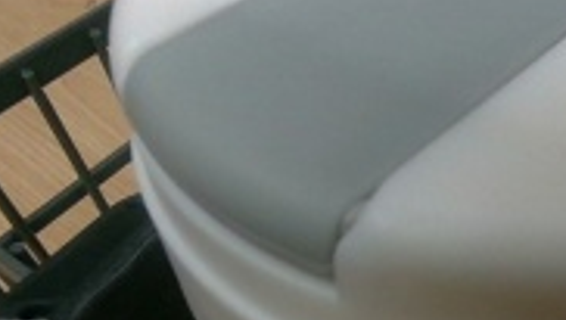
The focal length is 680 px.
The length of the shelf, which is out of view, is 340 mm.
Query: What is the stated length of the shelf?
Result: The stated length of the shelf is 340 mm.
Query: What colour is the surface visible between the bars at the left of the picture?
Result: Light brown
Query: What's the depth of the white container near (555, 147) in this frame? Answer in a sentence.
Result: Along the camera's viewing axis, the white container near (555, 147) is 3.9 cm out.
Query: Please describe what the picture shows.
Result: The picture shows a blurry close-up of a smooth white object with a grey panel, next to a dark barred frame with a light brown, wood-like surface visible beyond it.
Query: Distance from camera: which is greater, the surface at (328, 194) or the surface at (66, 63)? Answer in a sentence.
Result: Of the surface at (328, 194) and the surface at (66, 63), the one farther from the camera is the surface at (66, 63).
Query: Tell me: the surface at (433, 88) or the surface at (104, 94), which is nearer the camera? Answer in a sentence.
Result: When the surface at (433, 88) and the surface at (104, 94) are compared by distance to the camera, the closer is the surface at (433, 88).
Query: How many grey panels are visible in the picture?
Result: There is one grey panel visible.
